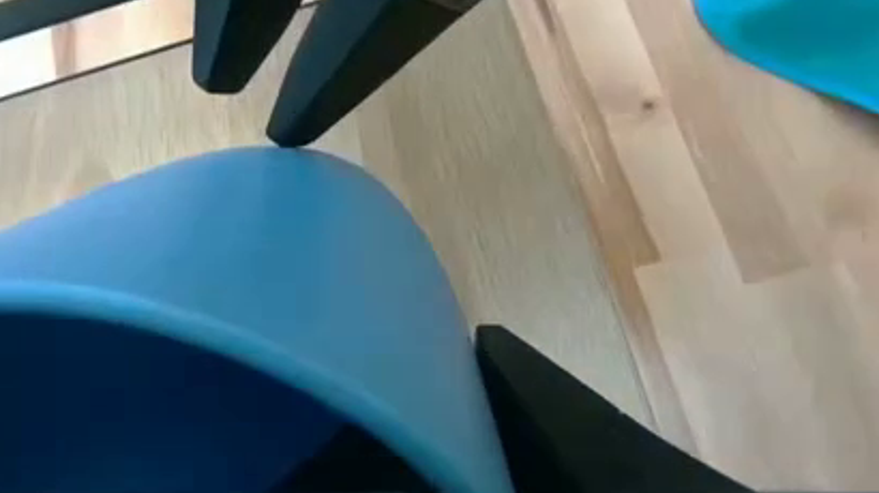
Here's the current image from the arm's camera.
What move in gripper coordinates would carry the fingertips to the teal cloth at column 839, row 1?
7.3 inches to the right / 1.9 inches up / 9.2 inches forward
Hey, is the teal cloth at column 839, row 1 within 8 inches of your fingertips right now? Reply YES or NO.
NO
